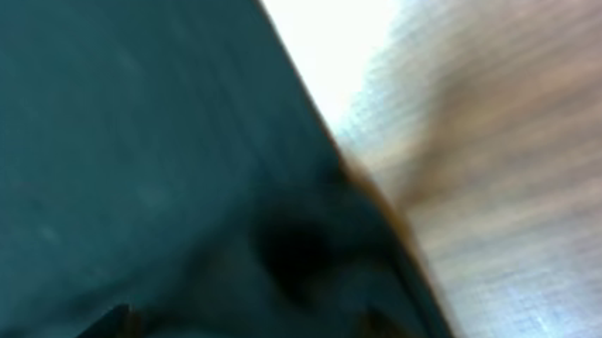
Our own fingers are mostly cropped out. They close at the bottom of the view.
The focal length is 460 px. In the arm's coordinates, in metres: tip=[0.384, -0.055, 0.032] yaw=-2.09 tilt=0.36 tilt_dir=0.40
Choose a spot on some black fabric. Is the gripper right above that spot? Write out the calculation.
Black fabric: pixel (52, 102)
Where the gripper would land: (283, 256)
Offset right in the image: about -0.077 m
Offset up in the image: about 0.042 m
Image right, in the arm's axes = (cos(yaw), sin(yaw)) = (cos(-2.09), sin(-2.09)) = (-0.496, -0.868)
Image up, in the arm's axes = (-sin(yaw), cos(yaw)) = (0.868, -0.496)
Move = offset right * image right + offset up * image up = -0.077 * (-0.496, -0.868) + 0.042 * (0.868, -0.496) = (0.075, 0.046) m
Target = tip + move = (0.384, -0.055) + (0.075, 0.046) = (0.459, -0.009) m
Distance to move = sqrt(0.075^2 + 0.046^2) = 0.088 m
Lined up (within 0.02 m)? 0.088 >= 0.02, so no
